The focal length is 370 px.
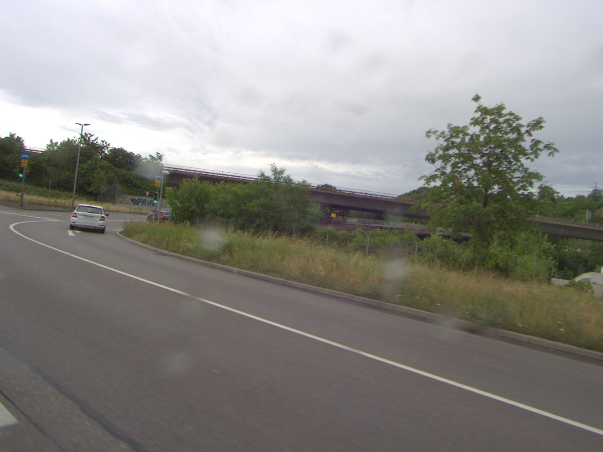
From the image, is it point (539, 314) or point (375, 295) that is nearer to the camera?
point (539, 314)

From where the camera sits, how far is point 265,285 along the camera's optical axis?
9.96 m

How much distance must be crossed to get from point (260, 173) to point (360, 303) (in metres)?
15.5

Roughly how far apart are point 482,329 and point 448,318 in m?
0.72

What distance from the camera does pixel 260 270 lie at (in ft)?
38.8

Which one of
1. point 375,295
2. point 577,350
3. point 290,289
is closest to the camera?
point 577,350

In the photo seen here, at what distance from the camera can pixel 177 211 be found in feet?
106

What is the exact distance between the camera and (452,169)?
12.0 metres

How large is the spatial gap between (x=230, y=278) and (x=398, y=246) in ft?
40.2

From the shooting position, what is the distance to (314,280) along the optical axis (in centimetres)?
1056

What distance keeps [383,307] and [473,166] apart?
17.5ft

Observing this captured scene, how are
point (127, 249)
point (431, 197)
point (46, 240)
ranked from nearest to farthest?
1. point (431, 197)
2. point (46, 240)
3. point (127, 249)

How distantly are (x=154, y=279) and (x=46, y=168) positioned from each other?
211ft

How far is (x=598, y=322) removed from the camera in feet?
24.4

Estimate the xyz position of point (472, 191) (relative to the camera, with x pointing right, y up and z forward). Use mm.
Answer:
(4997, 975, 10570)

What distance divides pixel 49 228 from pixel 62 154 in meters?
51.2

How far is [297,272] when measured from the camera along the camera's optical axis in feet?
36.8

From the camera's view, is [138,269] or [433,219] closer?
[138,269]

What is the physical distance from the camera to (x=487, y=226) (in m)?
10.3

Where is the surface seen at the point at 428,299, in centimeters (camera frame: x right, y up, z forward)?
(311, -172, 885)

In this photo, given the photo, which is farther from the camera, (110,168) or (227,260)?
(110,168)

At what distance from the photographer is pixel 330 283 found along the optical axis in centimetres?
1020

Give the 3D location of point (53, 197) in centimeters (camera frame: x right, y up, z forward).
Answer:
(-3391, 370, 5368)
